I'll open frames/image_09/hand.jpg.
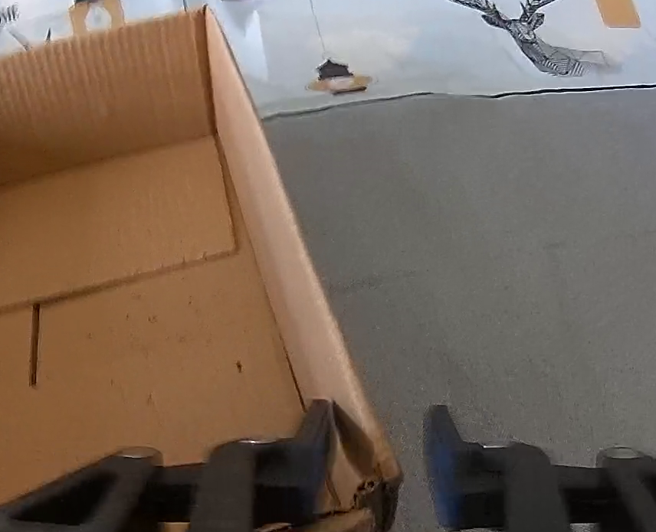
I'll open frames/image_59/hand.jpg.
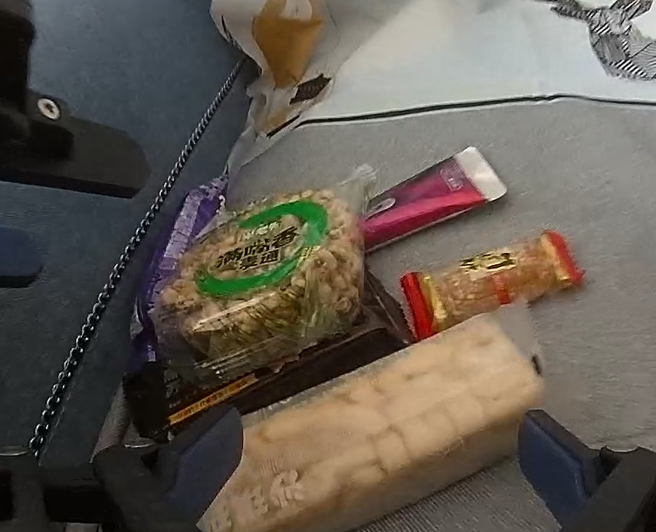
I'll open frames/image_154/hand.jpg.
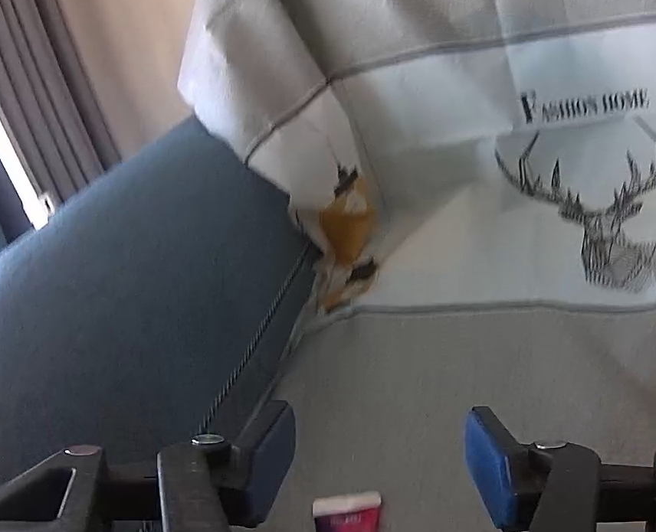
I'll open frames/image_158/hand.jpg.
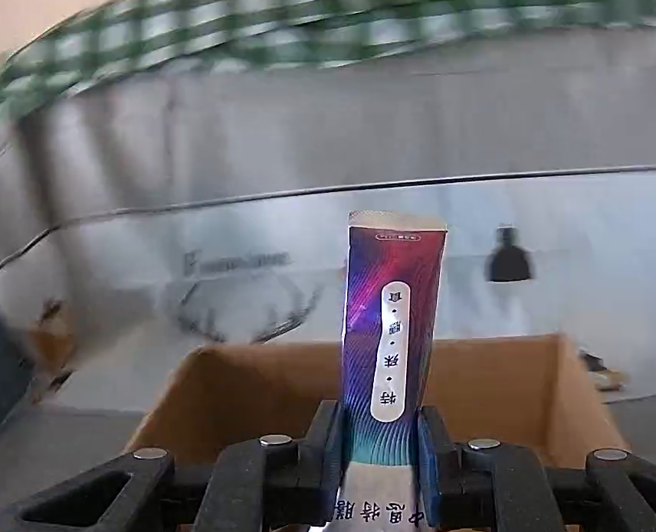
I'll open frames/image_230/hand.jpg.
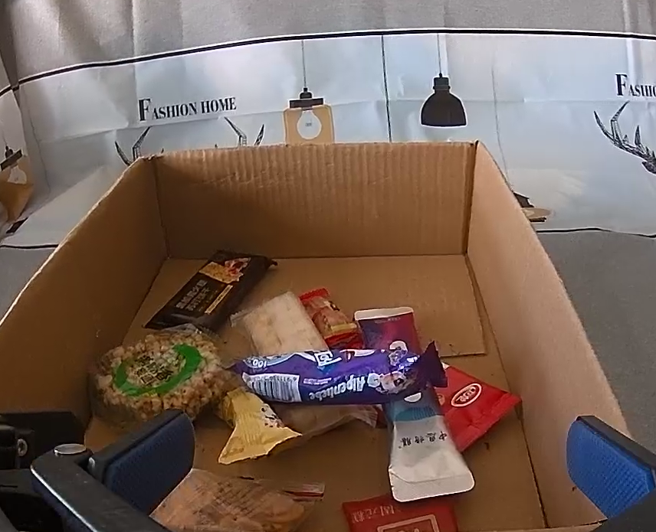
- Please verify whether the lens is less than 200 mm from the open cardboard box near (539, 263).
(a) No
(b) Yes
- a
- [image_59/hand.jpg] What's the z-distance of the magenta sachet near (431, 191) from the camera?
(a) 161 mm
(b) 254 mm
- b
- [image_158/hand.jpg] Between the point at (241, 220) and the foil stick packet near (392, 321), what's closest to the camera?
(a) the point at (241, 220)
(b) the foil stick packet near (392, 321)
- b
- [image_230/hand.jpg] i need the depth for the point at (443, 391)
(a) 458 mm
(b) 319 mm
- b
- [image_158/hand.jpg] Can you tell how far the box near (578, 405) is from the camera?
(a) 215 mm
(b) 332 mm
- b
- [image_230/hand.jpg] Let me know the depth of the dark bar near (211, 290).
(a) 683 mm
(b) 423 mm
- b
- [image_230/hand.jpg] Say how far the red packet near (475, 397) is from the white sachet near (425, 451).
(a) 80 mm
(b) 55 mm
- b
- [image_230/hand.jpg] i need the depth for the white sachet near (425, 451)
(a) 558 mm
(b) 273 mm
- b
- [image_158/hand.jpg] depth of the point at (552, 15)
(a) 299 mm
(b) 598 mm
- b
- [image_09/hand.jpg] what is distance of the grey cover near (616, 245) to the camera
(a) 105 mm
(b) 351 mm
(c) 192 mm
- b
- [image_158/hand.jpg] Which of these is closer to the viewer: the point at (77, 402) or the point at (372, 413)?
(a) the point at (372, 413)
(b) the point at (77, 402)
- a
